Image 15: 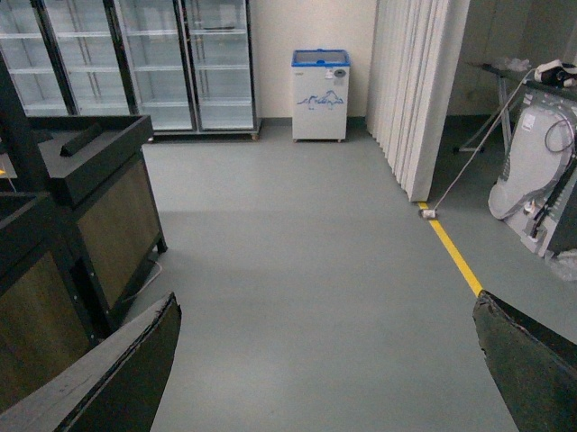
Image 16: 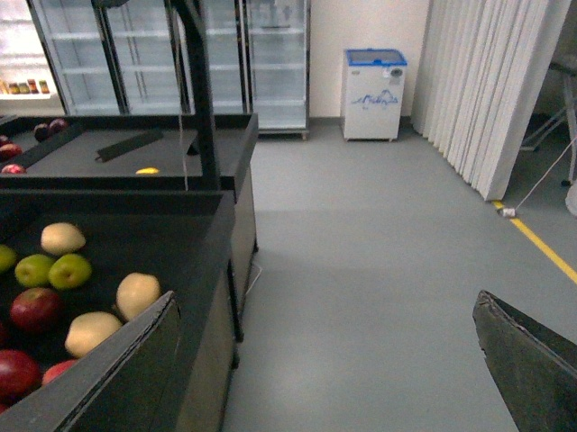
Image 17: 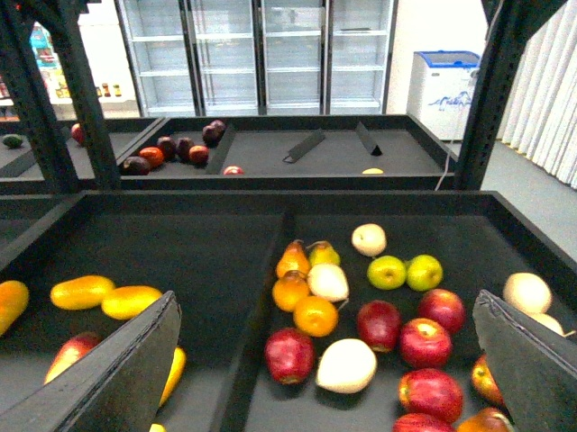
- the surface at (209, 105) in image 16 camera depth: 83.3 centimeters.
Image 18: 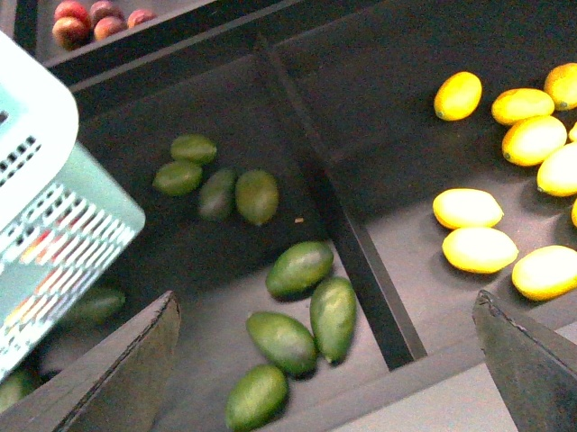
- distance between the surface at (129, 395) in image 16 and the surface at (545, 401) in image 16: 8.9 centimeters.
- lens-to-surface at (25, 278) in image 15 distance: 87.6 centimeters.
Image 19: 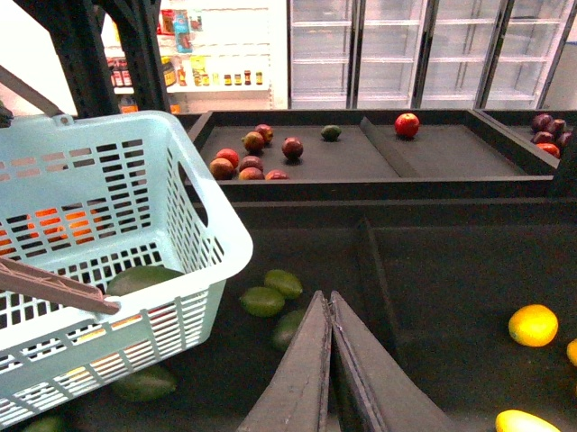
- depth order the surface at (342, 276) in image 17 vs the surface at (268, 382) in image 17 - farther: The surface at (342, 276) in image 17.
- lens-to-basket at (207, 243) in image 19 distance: 38.6 centimeters.
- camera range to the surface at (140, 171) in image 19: 49.7 centimeters.
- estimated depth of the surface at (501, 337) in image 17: 8.6 centimeters.
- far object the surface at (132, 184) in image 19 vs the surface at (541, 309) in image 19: The surface at (541, 309) in image 19.
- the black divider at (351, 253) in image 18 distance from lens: 48.5 centimeters.
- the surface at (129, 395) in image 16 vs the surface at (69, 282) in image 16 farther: The surface at (69, 282) in image 16.
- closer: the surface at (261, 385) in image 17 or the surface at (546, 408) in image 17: The surface at (546, 408) in image 17.
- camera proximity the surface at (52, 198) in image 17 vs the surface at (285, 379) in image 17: The surface at (285, 379) in image 17.
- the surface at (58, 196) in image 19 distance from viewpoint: 45.7 centimeters.
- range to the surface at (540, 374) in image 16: 7.6 centimeters.
